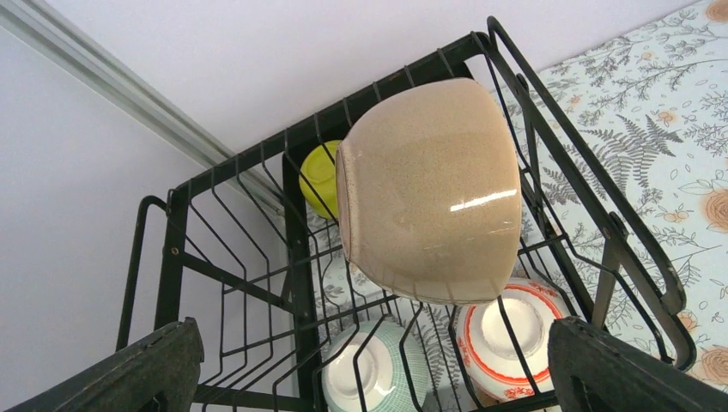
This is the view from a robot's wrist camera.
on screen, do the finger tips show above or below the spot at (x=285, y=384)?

above

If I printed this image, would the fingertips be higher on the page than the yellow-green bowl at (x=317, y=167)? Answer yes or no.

no

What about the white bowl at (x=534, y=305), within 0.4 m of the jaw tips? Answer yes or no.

yes

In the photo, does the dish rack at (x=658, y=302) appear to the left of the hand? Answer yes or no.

no

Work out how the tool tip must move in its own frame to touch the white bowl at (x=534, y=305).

right 0.135 m, then down 0.132 m, then forward 0.172 m

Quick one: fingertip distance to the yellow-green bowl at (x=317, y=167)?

0.411 m

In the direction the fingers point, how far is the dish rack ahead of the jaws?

0.039 m

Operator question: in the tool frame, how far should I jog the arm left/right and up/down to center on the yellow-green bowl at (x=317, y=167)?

left 0.071 m, then down 0.092 m

